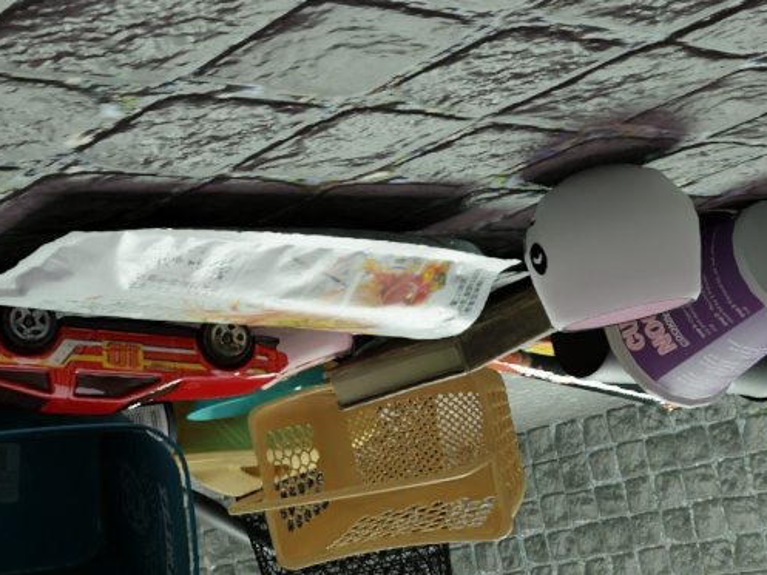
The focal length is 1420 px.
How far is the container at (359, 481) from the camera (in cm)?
100.9
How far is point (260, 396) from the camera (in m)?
1.06
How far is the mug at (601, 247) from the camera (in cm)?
75.2
